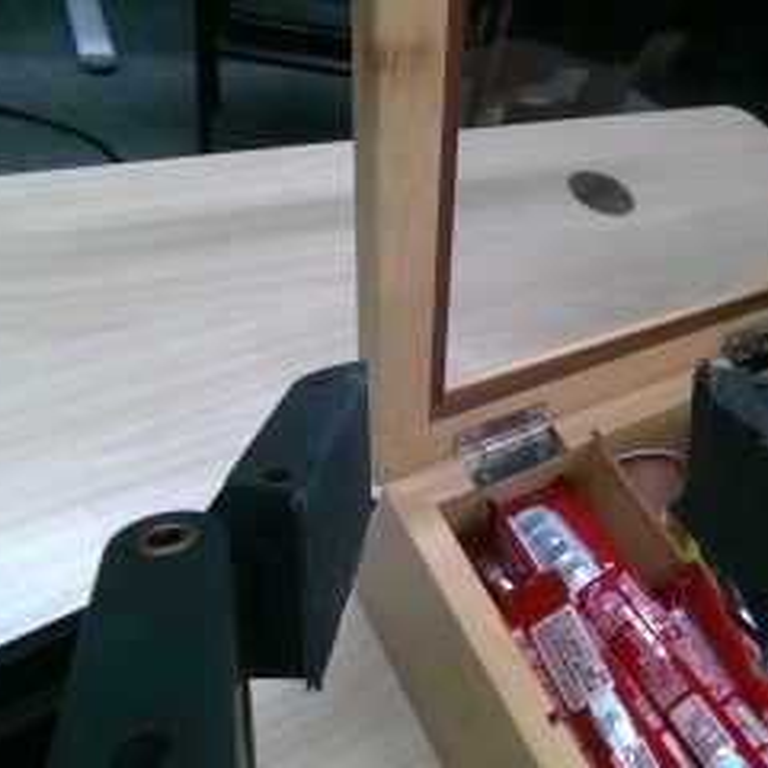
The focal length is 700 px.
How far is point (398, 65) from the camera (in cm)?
15.0
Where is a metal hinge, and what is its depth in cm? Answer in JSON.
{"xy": [510, 443], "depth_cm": 23.4}
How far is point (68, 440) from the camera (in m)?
0.271
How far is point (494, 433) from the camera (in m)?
0.232
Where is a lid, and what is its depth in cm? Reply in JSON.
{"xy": [593, 235], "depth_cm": 23.0}
